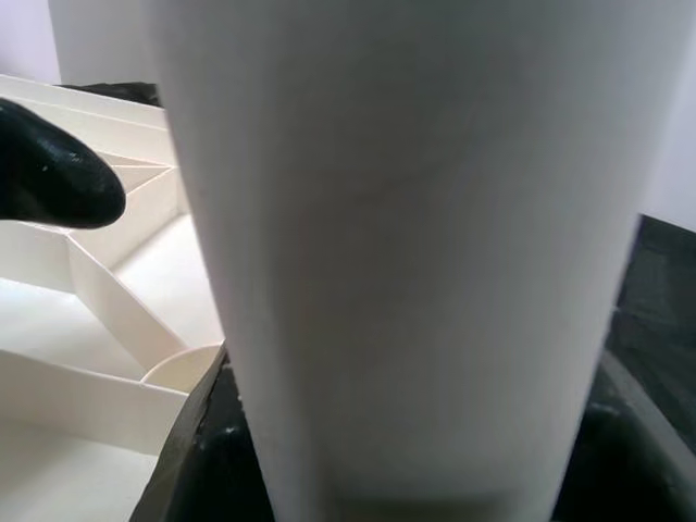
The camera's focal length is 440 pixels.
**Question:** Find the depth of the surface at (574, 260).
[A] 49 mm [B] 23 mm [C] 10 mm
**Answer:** A

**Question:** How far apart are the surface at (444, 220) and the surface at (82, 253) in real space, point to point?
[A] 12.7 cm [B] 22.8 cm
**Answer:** B

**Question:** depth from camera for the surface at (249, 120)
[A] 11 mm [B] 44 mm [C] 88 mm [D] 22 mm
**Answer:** B

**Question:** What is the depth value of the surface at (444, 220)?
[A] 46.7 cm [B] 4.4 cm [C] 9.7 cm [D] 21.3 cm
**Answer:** B

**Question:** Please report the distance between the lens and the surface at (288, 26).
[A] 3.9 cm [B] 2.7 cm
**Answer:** A

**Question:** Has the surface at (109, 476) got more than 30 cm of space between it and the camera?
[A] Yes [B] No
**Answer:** B

